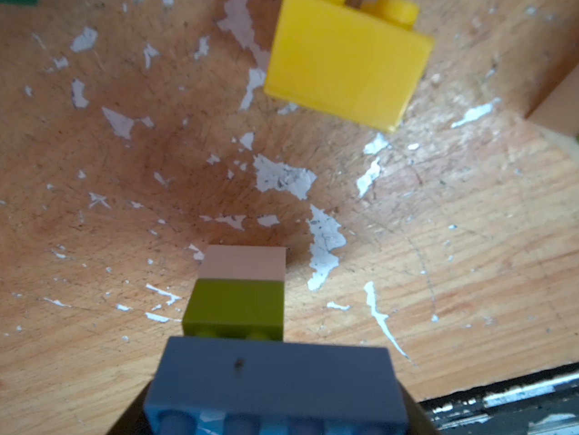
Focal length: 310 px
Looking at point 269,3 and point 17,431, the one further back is point 17,431.
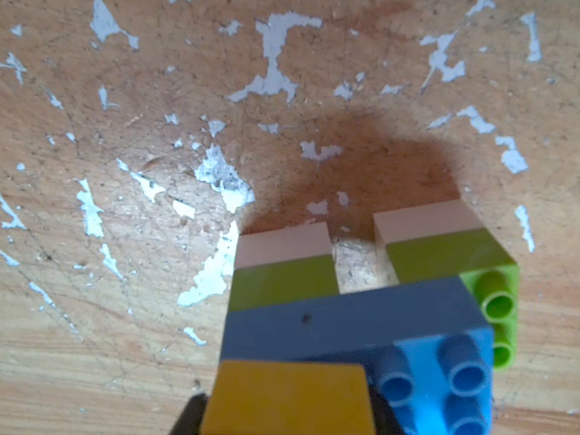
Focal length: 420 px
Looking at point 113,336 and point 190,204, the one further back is point 113,336.
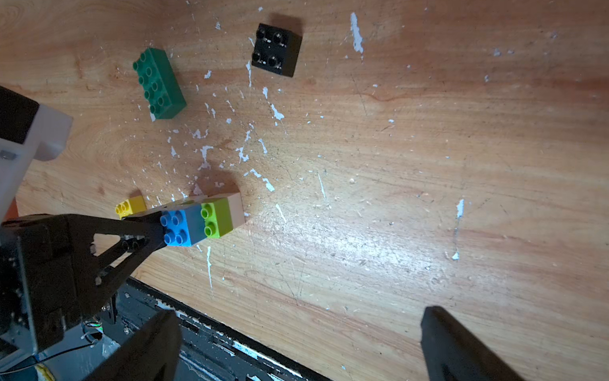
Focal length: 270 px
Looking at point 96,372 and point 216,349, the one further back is point 216,349.
